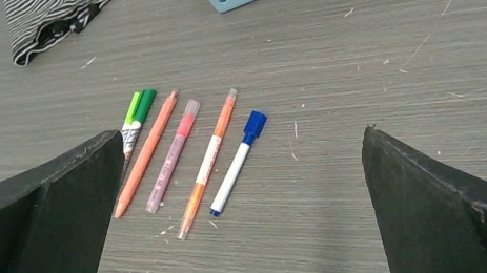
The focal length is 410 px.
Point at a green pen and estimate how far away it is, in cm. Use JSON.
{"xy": [148, 95], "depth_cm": 46.6}
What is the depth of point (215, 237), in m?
0.36
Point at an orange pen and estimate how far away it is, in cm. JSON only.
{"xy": [139, 168], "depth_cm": 42.3}
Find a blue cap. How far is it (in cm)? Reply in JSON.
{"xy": [254, 128], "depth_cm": 39.2}
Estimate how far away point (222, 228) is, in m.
0.37
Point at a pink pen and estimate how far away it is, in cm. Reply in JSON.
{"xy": [185, 124], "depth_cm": 42.6}
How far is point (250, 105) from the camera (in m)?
0.42
